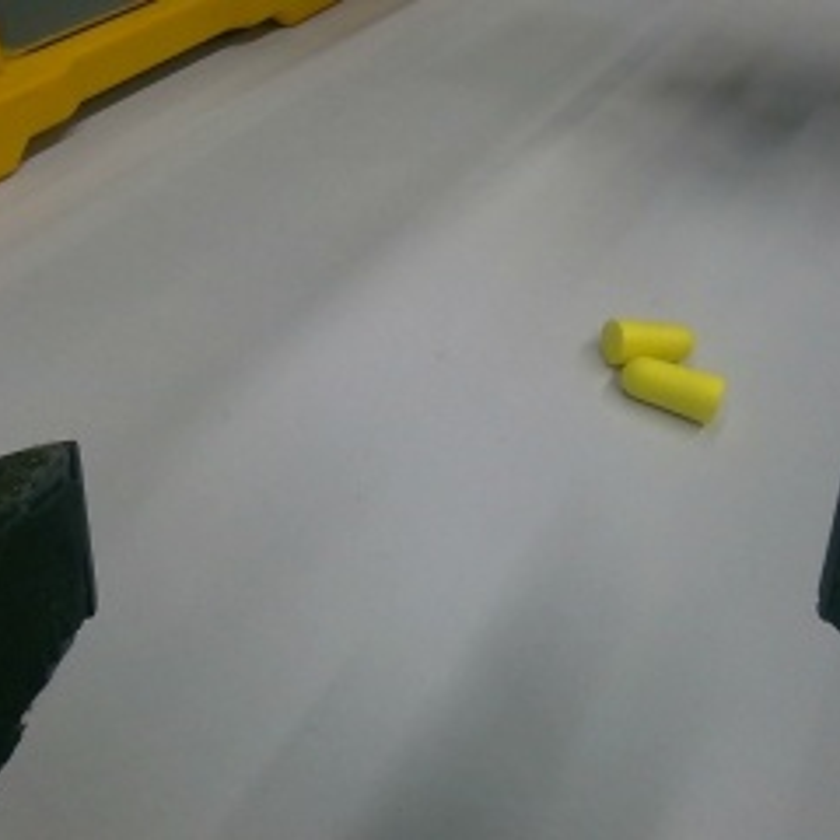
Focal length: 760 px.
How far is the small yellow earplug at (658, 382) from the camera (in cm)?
18.8
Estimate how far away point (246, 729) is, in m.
0.140
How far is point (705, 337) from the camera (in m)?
0.222
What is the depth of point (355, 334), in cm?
20.8
